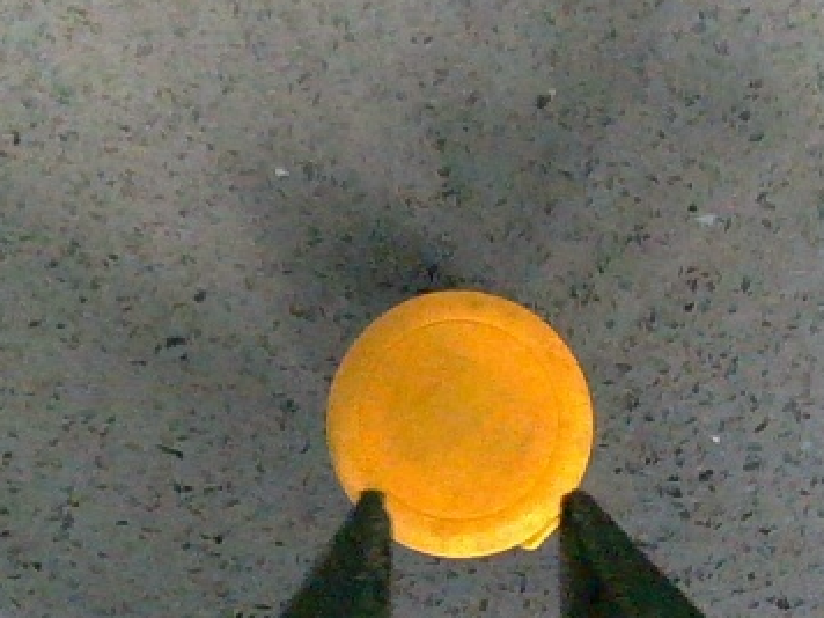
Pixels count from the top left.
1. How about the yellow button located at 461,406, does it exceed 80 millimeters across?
no
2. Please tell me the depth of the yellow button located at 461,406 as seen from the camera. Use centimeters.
12.3 centimeters
